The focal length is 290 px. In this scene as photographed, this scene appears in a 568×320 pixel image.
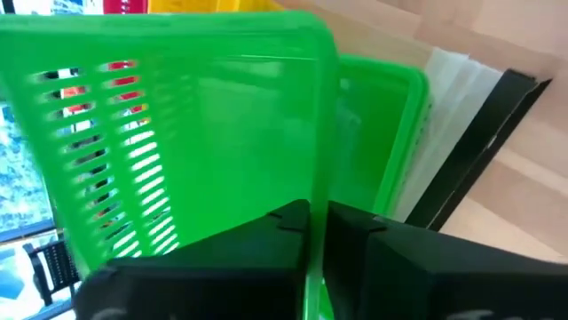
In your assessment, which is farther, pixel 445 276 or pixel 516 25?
pixel 516 25

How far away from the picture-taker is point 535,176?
266 millimetres

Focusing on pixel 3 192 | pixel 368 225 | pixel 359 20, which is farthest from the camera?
pixel 3 192

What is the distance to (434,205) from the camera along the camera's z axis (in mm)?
163

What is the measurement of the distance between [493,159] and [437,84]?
0.560 feet

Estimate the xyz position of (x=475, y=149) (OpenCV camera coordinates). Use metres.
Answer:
(0.095, -0.006, 0.143)

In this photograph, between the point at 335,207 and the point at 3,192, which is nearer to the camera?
the point at 335,207

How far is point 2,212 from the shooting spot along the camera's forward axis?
1589 millimetres

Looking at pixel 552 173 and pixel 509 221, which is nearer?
pixel 552 173

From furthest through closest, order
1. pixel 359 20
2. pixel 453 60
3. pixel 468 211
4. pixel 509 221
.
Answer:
pixel 359 20 → pixel 468 211 → pixel 509 221 → pixel 453 60

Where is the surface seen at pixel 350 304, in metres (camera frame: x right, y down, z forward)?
(0.014, 0.032, 0.064)

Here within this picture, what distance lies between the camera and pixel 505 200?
0.287 metres

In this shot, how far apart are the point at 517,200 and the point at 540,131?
0.070 meters

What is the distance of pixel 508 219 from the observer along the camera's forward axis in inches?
11.40

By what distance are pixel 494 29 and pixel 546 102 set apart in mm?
81

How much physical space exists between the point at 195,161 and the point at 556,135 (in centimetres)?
30.4

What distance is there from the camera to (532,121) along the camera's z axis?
260mm

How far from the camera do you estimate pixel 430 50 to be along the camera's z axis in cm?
17.6

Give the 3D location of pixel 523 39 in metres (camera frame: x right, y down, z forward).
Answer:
(0.211, -0.109, 0.252)

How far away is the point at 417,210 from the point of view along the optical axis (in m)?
0.170

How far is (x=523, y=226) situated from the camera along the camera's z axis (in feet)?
0.922

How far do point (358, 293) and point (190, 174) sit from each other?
6.03 inches

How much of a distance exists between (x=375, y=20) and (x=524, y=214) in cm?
26.8
